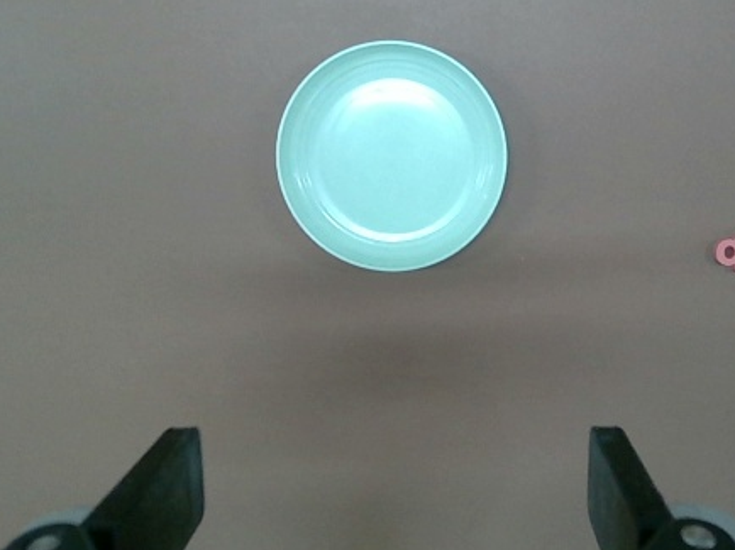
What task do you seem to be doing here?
It's not clear, but I may be about to pick something up or place something on the plate.
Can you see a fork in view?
No, there's no fork.
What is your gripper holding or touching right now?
Nothing, it's open and empty.
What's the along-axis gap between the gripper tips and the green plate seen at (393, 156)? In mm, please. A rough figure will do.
About 426 mm.
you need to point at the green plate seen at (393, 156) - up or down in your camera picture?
Up.
